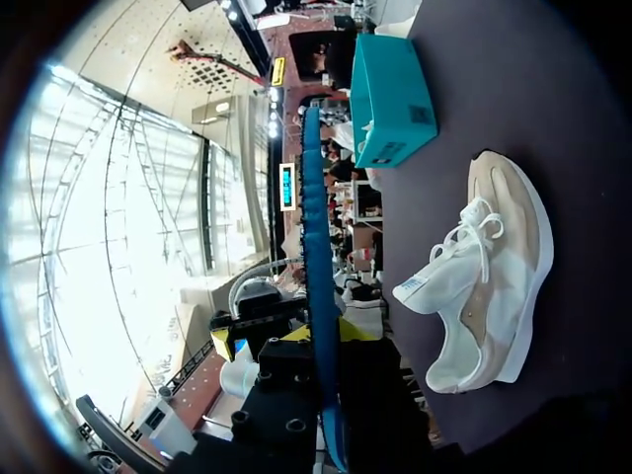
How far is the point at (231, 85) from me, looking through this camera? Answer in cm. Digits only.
457.3
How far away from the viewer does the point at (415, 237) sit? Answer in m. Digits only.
0.555
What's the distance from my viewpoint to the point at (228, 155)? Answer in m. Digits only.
5.872
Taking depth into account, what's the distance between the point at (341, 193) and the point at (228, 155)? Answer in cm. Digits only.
515.8
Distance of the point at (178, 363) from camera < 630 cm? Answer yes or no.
yes
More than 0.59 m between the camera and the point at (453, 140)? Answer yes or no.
no
